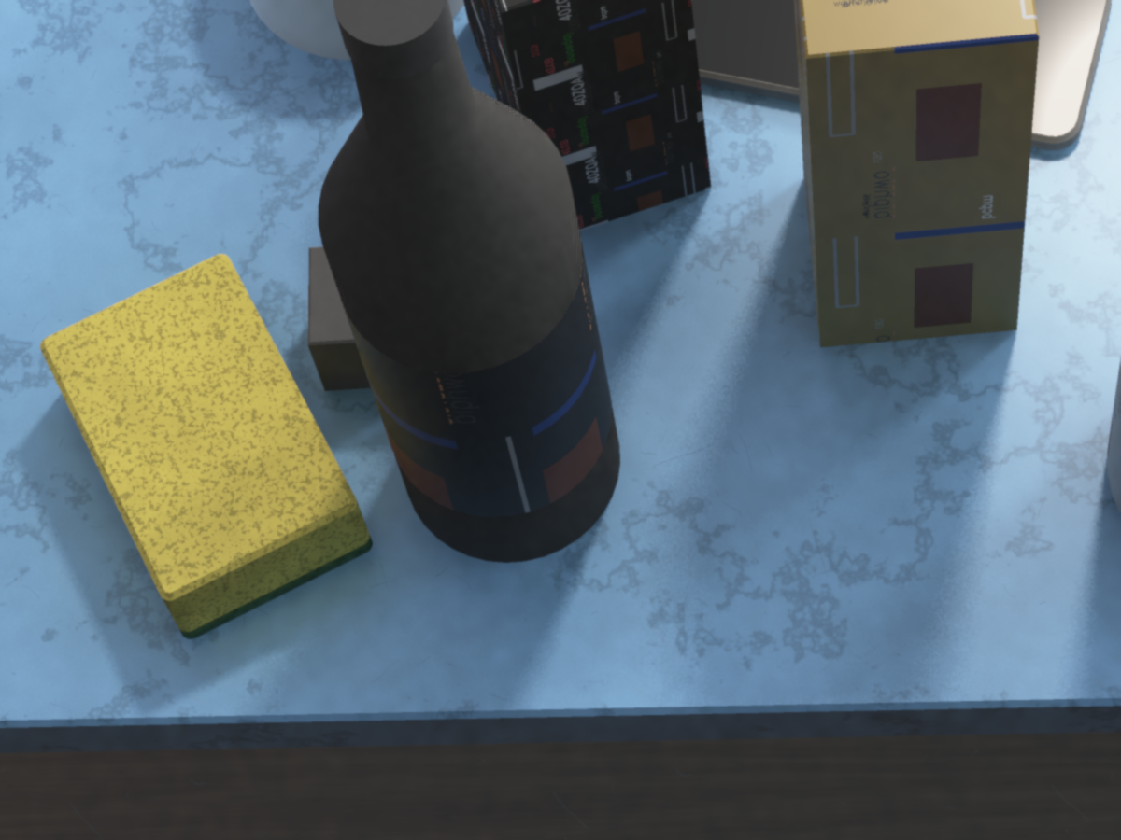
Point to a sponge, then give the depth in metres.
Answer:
(206, 446), 1.095 metres

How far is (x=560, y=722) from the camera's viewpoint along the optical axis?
42.97 inches

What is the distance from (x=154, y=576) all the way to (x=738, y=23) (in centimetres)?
30.0

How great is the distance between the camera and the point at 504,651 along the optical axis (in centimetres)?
109.6

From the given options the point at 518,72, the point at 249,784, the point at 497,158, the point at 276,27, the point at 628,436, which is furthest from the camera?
the point at 249,784

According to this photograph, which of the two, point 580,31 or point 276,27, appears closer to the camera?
point 580,31

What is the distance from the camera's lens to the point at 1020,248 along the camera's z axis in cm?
107.2

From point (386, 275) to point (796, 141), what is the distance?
0.28 meters

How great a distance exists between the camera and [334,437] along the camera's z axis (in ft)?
3.73

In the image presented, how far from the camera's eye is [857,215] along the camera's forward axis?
104.5cm

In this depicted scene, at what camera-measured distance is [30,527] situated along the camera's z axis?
3.714 ft

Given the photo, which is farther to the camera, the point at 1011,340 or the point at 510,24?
the point at 1011,340

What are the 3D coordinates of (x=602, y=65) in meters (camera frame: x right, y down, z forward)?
(0.014, -0.117, 1.067)

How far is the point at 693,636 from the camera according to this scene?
1091 millimetres

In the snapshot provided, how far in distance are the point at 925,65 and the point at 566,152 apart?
181mm

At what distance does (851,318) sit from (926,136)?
0.405ft

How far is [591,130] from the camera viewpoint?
1.10 meters

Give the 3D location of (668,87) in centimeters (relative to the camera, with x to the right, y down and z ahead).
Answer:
(3.7, -11.3, 109.2)
